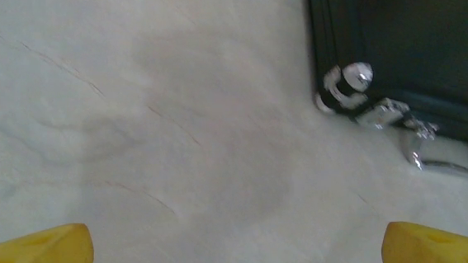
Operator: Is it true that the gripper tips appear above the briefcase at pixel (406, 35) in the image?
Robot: no
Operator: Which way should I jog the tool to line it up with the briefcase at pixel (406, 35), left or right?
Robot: right
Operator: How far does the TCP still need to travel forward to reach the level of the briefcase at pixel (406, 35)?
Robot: 8.9 inches
